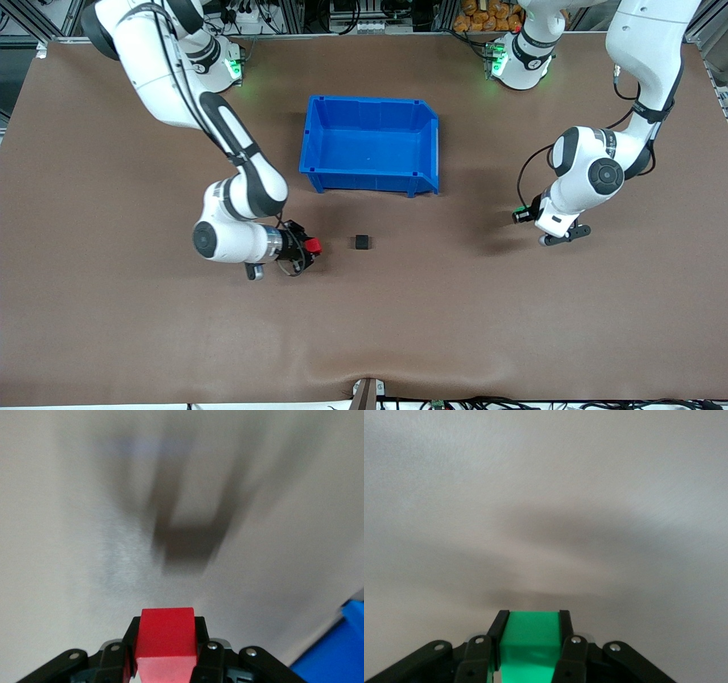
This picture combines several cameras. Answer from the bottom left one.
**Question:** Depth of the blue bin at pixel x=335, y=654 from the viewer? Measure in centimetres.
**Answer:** 24.4 centimetres

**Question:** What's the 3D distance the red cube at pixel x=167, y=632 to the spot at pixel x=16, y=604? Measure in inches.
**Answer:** 6.7 inches

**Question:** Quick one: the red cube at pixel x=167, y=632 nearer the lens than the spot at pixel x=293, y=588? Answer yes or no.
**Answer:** yes

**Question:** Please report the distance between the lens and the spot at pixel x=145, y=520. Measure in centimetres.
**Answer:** 16.6 centimetres

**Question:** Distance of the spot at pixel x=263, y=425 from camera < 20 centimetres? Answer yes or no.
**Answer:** yes

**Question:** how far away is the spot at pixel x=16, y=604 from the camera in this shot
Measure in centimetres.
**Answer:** 21.0 centimetres

